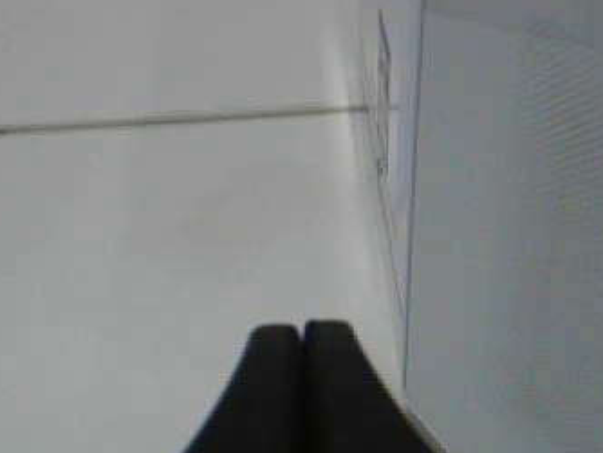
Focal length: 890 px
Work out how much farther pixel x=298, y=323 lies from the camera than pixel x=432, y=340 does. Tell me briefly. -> 93 mm more distance.
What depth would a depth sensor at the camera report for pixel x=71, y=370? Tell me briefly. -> About 411 mm.
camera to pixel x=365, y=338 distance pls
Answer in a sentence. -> It's roughly 416 mm from the lens.
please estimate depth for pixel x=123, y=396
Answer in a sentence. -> Pixel x=123, y=396 sits about 397 mm away.
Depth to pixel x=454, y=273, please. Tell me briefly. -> Looks like 302 mm.
